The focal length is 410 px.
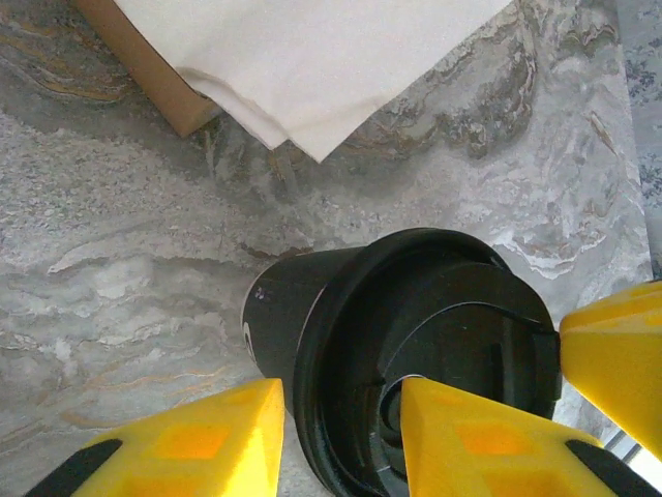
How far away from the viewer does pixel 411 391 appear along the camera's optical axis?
8.2cm

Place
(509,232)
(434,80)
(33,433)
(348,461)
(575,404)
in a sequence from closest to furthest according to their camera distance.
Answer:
1. (348,461)
2. (33,433)
3. (434,80)
4. (509,232)
5. (575,404)

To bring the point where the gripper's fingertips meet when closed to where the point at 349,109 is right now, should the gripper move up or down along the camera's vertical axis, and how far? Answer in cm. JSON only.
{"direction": "up", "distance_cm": 8.1}

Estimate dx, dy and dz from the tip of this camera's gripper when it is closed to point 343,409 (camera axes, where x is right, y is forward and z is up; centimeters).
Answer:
(0.1, 1.0, -0.6)

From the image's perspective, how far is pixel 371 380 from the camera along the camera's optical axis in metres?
0.098

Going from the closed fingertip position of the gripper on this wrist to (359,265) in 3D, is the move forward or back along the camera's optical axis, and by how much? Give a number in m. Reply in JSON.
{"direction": "forward", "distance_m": 0.019}

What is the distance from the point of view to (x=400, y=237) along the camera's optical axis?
0.386ft

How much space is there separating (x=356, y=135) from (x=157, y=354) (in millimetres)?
155

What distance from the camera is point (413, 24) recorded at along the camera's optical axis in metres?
0.151

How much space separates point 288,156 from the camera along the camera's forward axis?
0.701ft

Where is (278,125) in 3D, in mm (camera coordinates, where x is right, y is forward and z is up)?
(-18, 129, 39)

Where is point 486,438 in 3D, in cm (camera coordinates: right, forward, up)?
(2.6, 6.8, -3.2)

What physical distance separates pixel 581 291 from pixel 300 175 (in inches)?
10.96

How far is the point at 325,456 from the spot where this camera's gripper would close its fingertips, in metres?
0.021

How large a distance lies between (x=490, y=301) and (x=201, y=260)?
0.134m

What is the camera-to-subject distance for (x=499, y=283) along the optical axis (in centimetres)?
11.8

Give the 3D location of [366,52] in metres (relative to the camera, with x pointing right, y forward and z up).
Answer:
(0.011, 0.142, 0.069)

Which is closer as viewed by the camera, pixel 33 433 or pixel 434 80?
pixel 33 433

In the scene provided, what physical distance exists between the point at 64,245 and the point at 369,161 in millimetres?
159

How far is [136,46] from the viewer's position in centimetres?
13.9

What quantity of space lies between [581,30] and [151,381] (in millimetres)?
409

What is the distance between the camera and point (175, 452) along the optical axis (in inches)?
2.51

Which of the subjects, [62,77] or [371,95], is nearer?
[371,95]

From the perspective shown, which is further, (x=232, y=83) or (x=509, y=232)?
(x=509, y=232)

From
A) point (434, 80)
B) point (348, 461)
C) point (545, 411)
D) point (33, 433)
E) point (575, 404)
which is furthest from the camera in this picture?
point (575, 404)

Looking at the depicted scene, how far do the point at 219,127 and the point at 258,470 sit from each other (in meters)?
0.165

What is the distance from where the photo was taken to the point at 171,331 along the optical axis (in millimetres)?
188
